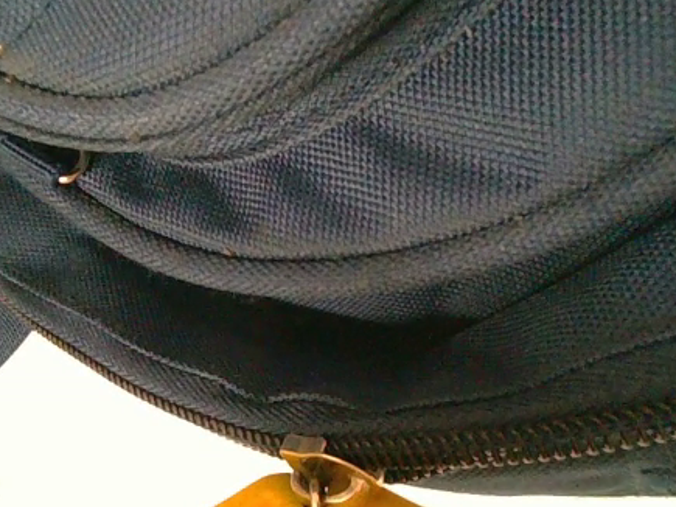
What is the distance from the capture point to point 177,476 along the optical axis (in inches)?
6.59

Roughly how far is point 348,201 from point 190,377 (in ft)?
0.127

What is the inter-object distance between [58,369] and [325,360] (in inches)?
4.63

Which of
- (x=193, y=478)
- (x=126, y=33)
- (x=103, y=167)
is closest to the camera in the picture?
(x=126, y=33)

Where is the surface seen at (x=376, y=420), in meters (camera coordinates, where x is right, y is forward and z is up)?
(0.006, 0.092, -0.025)

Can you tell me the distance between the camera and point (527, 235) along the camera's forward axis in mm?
81

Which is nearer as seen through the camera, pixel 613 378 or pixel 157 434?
pixel 613 378

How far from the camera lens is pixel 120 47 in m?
0.070

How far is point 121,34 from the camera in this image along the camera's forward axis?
2.73 inches

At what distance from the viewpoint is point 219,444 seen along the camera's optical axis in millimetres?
165

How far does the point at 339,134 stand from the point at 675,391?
2.32 inches

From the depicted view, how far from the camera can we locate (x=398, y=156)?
7.8 cm

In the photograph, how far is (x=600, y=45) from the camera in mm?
69

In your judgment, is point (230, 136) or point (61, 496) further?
point (61, 496)

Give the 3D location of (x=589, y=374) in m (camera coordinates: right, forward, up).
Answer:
(0.036, 0.089, -0.018)

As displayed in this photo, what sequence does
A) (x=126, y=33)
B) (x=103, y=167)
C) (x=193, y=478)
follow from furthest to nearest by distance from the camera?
1. (x=193, y=478)
2. (x=103, y=167)
3. (x=126, y=33)

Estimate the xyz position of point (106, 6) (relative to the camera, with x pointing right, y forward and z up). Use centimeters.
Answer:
(-2.7, 6.9, 2.8)

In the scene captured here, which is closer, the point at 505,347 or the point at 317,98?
the point at 317,98

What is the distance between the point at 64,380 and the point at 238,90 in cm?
14.3

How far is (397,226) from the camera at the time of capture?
0.081 metres

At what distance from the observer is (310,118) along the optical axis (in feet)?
0.247

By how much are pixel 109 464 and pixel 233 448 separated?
4.1cm
